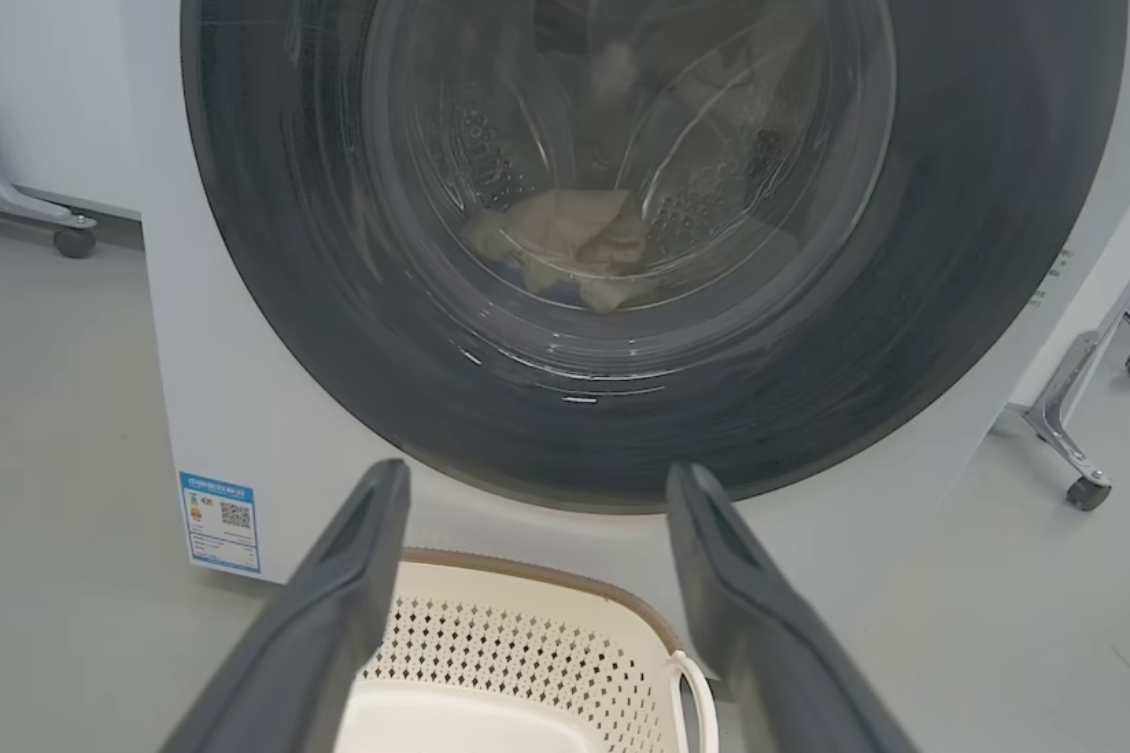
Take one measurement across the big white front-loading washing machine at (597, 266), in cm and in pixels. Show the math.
Real size ≈ 59.0 cm
Endpoints: (148, 266), (1086, 266)
Apparent size = 1086 − 148 = 938 px
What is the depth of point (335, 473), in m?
0.531
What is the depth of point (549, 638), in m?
0.549
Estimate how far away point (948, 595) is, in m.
0.806
